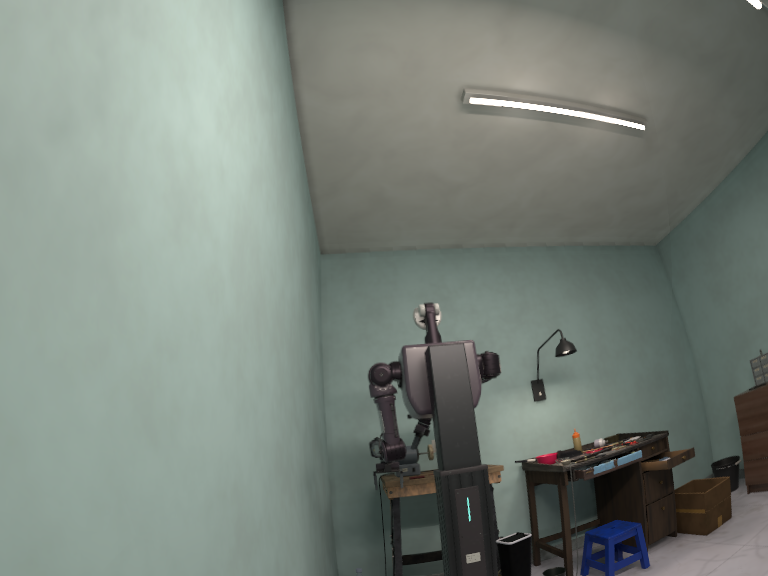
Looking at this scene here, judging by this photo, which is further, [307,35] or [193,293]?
[307,35]

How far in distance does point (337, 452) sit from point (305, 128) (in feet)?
6.407

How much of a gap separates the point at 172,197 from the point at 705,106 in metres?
2.746

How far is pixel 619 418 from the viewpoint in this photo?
236.9 cm

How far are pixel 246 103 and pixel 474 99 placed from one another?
118.7 cm

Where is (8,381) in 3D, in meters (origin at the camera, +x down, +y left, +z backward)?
(0.061, 0.245, -0.143)

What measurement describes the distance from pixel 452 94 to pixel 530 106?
0.400m

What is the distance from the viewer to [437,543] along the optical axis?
1.976 meters

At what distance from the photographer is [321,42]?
4.186ft

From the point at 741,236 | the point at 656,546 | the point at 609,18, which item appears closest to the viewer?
the point at 609,18

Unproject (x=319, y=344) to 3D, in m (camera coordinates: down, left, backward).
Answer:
(0.366, 0.418, -2.334)

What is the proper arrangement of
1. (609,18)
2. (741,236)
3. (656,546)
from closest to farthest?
(609,18)
(656,546)
(741,236)

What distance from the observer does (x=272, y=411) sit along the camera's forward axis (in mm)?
908

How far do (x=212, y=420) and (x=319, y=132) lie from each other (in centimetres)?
159.5

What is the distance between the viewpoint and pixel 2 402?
0.134 meters

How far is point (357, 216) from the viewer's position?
244.1 centimetres

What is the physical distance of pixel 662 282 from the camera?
2.945m

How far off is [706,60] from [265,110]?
2.277m

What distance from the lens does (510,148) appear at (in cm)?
193.5

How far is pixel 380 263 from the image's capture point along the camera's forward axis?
283.9 cm

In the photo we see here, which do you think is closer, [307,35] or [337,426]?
[307,35]

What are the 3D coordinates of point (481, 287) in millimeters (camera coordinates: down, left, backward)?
(-4, -762, -2798)
